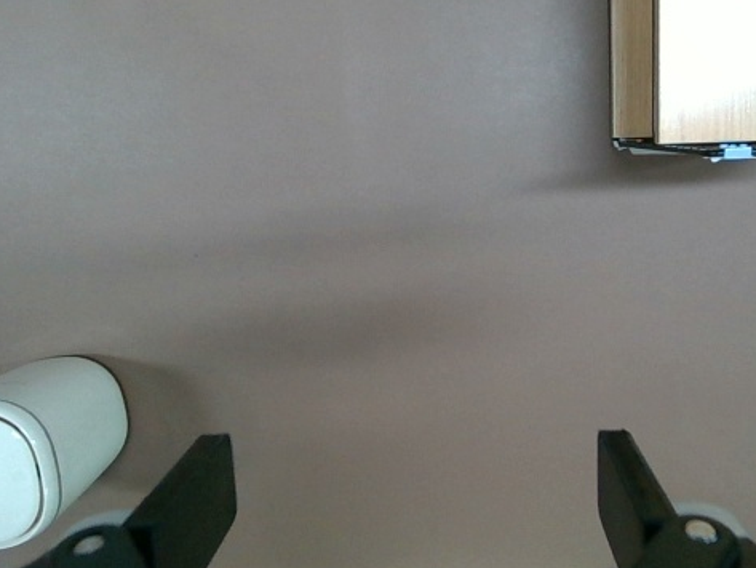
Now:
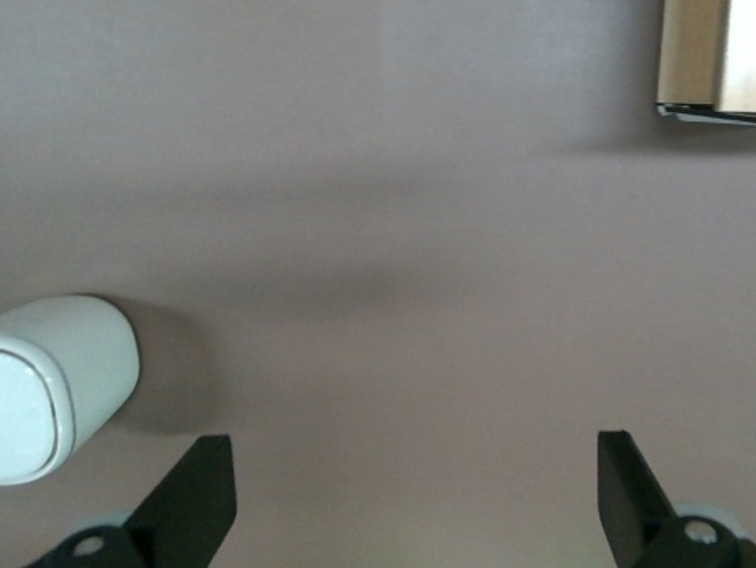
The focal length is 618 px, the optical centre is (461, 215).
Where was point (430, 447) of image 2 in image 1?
[418, 489]
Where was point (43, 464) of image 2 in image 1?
[29, 528]
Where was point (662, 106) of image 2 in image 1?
[617, 141]
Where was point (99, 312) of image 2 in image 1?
[86, 373]
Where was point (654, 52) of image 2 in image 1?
[606, 90]
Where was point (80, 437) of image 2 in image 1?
[66, 499]
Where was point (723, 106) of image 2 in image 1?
[661, 139]
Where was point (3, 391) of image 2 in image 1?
out of view
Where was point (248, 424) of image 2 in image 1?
[237, 477]
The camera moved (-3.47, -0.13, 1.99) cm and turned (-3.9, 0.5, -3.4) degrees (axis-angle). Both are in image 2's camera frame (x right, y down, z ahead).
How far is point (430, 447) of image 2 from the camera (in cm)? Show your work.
In image 1: (418, 489)
Lens distortion: small
With the camera's turn undone = (418, 489) rotated by (3.9, -0.5, 3.4) degrees = (399, 437)
Disparity in x = 399 - 430 = -31 px
Pixels from centre = 399 - 461 = -62 px
Depth = (focal length * move right - pixels from centre * move ahead) / disparity = (618 * (-3.47) - (-62) * 1.99) / (-31) = (-2144.46 - (-123.38)) / (-31) = -2021.08 / (-31) = 65.2 cm
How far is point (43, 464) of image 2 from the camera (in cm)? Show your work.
In image 1: (29, 528)
Lens distortion: small
With the camera's turn undone = (29, 528) rotated by (3.9, -0.5, 3.4) degrees = (18, 453)
Disparity in x = 18 - 43 = -25 px
Pixels from centre = 18 - 461 = -443 px
Depth = (focal length * move right - pixels from centre * move ahead) / disparity = (618 * (-3.47) - (-443) * 1.99) / (-25) = (-2144.46 - (-881.57)) / (-25) = -1262.89 / (-25) = 50.5 cm
